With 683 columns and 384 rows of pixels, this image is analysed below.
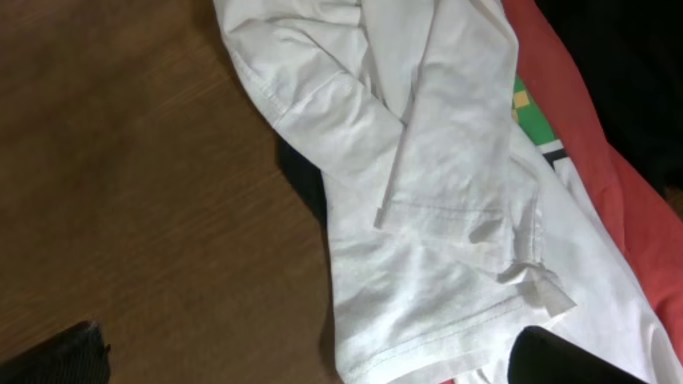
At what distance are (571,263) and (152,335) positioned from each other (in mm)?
265

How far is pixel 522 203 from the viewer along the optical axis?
26.8 centimetres

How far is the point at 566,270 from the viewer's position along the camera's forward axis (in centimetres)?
26.9

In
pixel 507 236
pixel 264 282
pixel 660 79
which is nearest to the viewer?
pixel 507 236

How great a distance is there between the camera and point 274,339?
0.281m

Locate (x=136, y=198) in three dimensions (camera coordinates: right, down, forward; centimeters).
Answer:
(-13.9, 0.4, 28.3)

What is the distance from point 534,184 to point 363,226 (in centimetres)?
10.7

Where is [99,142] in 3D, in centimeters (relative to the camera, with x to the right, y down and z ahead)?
(-16.7, -3.4, 28.4)

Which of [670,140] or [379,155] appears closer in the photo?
[379,155]

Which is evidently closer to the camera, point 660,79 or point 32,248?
point 32,248

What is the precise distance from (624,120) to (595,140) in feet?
0.091

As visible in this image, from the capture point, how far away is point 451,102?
269 millimetres

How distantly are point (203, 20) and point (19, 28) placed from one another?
0.430 feet

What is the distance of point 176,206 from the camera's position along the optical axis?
28.5 cm

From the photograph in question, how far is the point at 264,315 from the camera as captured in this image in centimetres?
28.2

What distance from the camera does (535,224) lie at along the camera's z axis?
266mm

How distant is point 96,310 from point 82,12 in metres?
0.210

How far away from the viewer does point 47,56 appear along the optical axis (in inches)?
11.33

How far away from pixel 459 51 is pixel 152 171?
0.214 m

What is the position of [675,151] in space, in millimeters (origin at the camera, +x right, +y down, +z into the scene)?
(221, -27, 302)

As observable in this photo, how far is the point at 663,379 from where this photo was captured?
0.878 ft

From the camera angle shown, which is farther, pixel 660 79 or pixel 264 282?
pixel 660 79

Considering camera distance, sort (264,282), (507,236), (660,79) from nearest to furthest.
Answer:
1. (507,236)
2. (264,282)
3. (660,79)
